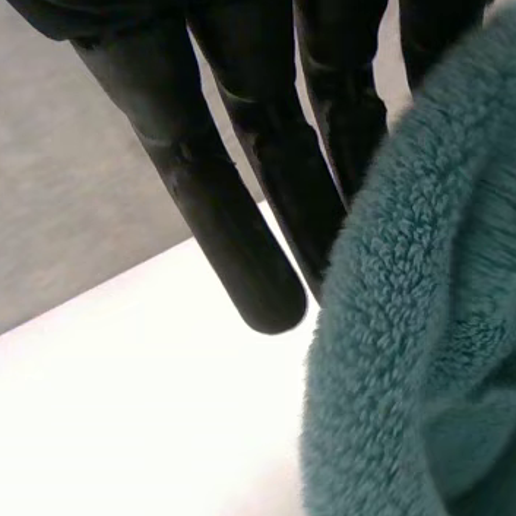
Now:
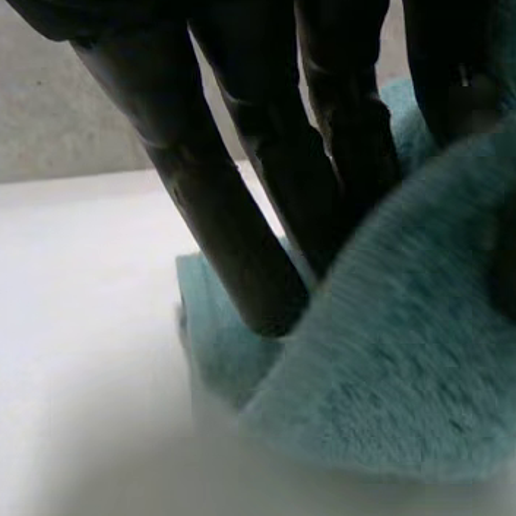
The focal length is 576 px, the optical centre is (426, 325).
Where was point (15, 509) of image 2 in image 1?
out of view
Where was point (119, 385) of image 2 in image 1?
[267, 449]
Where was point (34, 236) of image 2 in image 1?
[123, 344]
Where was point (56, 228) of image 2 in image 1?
[135, 331]
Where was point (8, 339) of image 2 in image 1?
[163, 439]
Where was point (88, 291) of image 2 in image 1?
[196, 379]
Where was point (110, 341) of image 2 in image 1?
[238, 416]
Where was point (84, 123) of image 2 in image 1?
[108, 227]
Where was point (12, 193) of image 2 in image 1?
[79, 309]
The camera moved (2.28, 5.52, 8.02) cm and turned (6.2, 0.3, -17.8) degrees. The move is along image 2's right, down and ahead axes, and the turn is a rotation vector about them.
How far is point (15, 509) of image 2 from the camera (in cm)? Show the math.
Same point in image 1: out of view, so can't triangulate
Depth by eye: about 21.9 cm
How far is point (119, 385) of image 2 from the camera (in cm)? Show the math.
Same point in image 1: (267, 449)
Lens distortion: small
Corrected for the turn = (267, 449) rotated by (-6.2, -0.3, 17.8) degrees = (219, 458)
Disparity in x = 219 - 119 = 100 px
Pixels from centre = 219 - 426 = -207 px
Depth = (focal length * move right - pixels from centre * move ahead) / disparity = (576 * 2.28 - (-207) * 8.02) / 100 = (1313.28 - (-1660.14)) / 100 = 2973.42 / 100 = 29.7 cm
